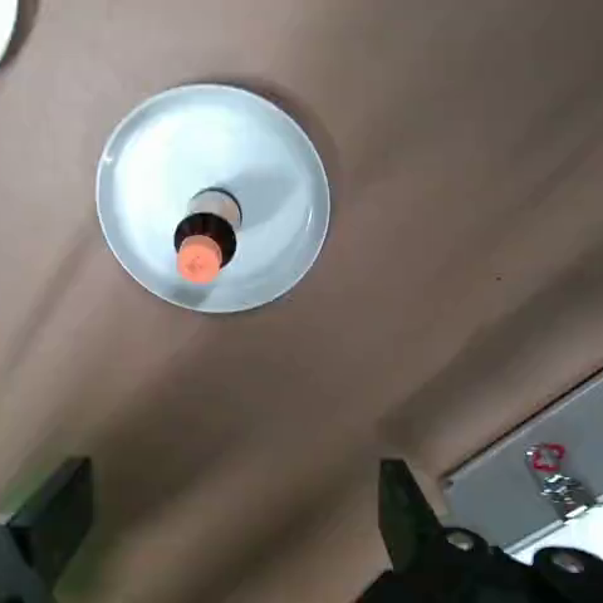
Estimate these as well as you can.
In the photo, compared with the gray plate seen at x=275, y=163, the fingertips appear lower.
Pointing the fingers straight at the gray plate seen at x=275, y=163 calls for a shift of 0.013 m right and 0.133 m up.
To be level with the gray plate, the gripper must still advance 0.239 m.
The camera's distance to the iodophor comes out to 0.313 m.
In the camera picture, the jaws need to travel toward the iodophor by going up.
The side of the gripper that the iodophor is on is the left.
